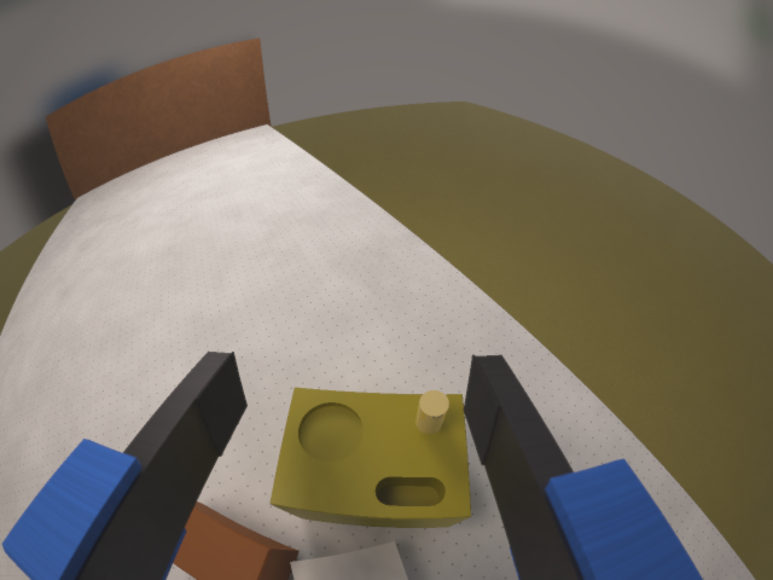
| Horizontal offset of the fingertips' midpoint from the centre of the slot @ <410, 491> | 34 millimeters |
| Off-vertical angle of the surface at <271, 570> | 0° |
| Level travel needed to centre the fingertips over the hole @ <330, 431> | 15 millimeters |
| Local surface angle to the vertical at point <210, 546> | 90° |
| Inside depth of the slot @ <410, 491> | 20 millimeters |
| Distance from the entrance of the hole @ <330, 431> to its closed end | 4 millimeters |
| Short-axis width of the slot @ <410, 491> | 13 millimeters |
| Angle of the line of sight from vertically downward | 47° |
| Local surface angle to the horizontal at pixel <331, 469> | 0° |
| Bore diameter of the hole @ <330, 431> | 31 millimeters |
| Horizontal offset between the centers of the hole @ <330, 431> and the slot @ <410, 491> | 46 millimeters |
